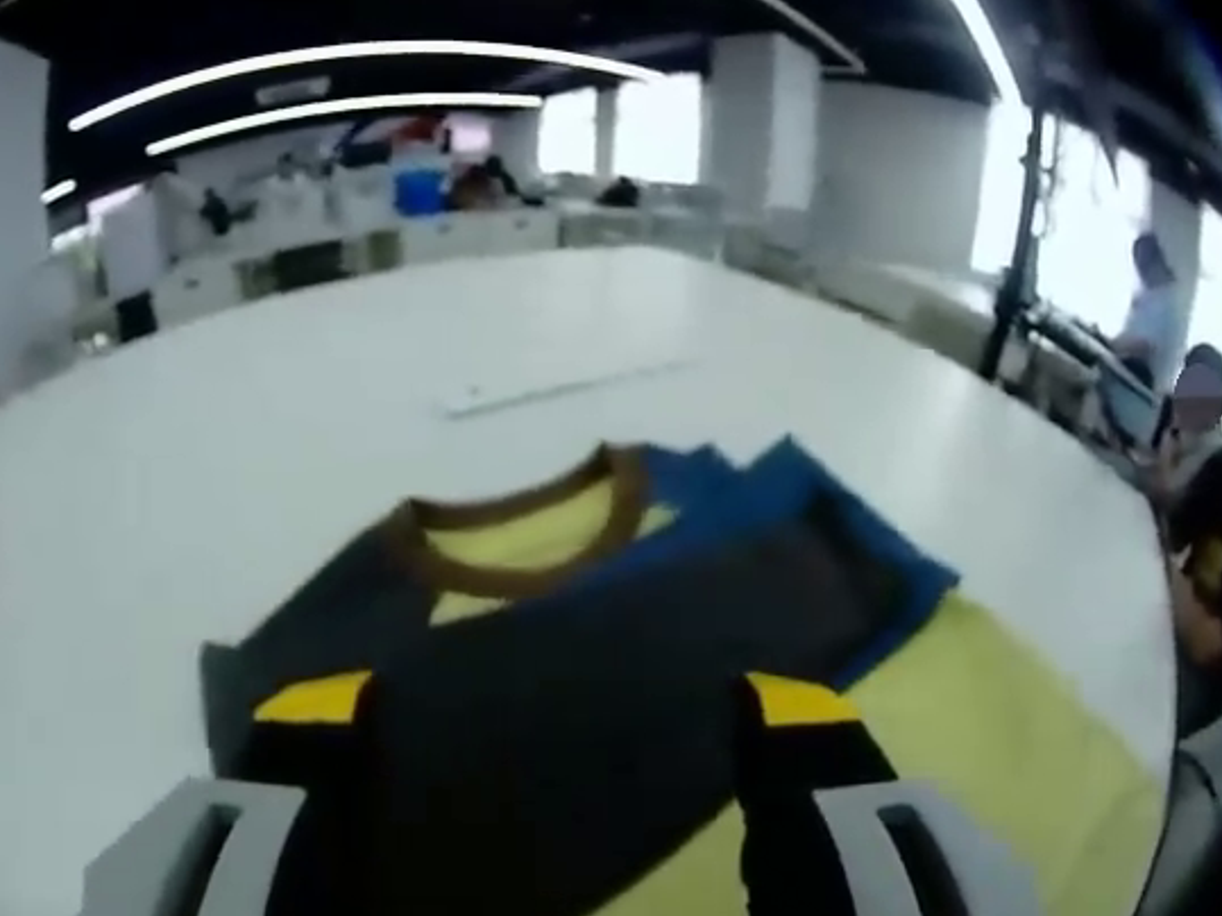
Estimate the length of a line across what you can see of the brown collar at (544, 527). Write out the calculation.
Physical span ≈ 12.8 cm
Edges: (406, 566), (644, 499)
Span in pixels = sqrt((644 - 406)^2 + (566 - 499)^2) = 247 px
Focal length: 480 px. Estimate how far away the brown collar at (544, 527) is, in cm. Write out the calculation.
Depth = focal length * physical span / span in pixels = 480 * 12.8 / 247 = 24.9 cm
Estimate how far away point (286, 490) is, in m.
0.268
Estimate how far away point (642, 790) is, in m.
0.131
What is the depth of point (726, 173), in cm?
341.5
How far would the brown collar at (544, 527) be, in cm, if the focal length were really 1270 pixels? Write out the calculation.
Depth = focal length * physical span / span in pixels = 1270 * 12.8 / 247 = 65.8 cm
